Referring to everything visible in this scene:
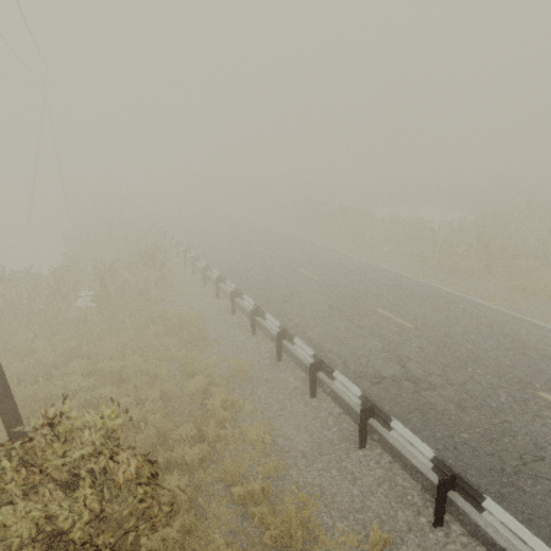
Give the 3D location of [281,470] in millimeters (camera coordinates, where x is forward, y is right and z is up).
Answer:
(8025, 82, -3483)

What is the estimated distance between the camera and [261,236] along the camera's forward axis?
2859cm

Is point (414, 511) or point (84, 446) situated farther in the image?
point (414, 511)

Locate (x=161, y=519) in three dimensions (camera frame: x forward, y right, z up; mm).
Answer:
(6767, -1780, -3797)

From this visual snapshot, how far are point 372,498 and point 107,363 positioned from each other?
719cm

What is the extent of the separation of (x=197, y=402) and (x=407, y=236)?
19.2 meters

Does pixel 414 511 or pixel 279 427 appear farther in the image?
pixel 279 427

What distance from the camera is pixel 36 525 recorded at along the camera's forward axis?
5.62 metres

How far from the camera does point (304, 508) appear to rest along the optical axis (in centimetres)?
652

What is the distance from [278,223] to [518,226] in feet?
52.1

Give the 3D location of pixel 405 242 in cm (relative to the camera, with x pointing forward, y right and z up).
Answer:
(2600, 688, 169)

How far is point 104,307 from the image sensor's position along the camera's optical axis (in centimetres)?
1571

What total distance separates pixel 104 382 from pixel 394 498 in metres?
6.74

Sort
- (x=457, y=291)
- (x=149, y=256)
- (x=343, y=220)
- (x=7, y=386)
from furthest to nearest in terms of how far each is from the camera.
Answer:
(x=343, y=220) > (x=149, y=256) > (x=457, y=291) > (x=7, y=386)

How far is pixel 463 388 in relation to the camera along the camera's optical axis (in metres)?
10.3

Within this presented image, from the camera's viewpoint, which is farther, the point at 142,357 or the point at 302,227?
the point at 302,227

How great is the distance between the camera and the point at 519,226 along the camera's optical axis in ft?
77.4

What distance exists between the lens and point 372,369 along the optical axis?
1135cm

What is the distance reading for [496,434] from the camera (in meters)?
8.73

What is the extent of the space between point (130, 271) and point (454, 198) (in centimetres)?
2945

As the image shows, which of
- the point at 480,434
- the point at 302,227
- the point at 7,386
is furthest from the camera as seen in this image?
the point at 302,227
